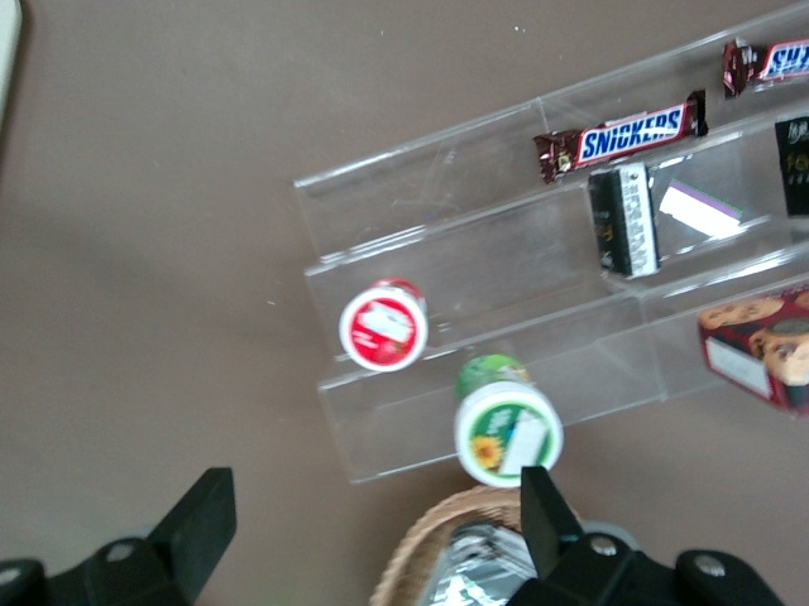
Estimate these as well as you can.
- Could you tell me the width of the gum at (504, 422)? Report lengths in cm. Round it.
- approximately 6 centimetres
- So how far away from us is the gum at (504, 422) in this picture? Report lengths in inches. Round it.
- approximately 10 inches
